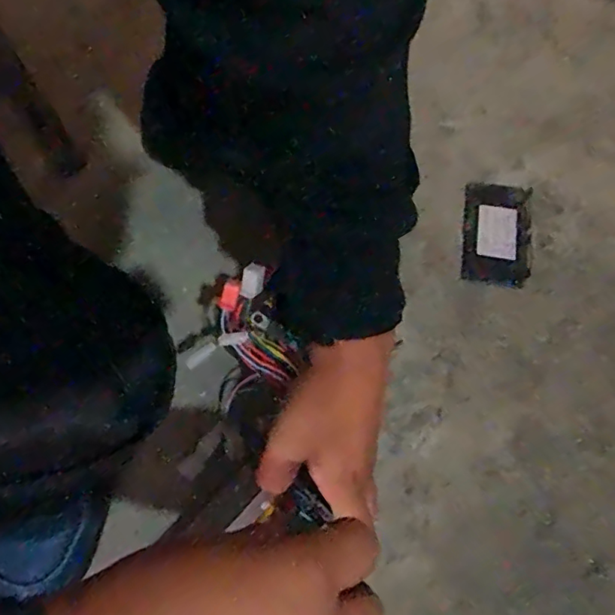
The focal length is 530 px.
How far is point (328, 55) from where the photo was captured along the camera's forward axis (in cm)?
32.2

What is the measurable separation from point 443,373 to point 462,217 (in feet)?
0.561

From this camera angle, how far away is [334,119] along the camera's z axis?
1.098 ft

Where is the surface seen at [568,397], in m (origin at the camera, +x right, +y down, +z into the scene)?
(0.250, 0.086, 0.512)

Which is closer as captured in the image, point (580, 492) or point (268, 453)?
point (268, 453)

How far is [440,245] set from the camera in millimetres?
559

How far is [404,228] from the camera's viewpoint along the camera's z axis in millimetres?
336

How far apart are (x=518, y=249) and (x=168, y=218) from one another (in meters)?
0.361

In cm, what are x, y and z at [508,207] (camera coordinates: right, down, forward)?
(21.6, -10.8, 57.2)

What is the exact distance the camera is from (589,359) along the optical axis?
52.7 cm

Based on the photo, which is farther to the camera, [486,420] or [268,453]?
[486,420]

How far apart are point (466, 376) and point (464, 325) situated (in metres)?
0.052

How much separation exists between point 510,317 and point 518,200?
133mm

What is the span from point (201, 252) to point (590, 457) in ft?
1.357

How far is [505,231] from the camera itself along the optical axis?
0.560 metres

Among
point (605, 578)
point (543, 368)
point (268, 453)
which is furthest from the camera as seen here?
point (543, 368)

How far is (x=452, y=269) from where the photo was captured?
1.816 feet

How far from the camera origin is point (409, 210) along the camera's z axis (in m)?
0.330

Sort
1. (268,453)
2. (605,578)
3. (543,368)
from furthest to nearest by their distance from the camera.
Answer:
(543,368)
(605,578)
(268,453)

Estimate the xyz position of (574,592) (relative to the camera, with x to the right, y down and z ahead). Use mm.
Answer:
(221, 236, 441)

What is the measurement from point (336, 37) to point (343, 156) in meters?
0.068

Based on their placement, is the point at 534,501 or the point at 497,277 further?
the point at 497,277

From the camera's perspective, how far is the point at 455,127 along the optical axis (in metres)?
0.628
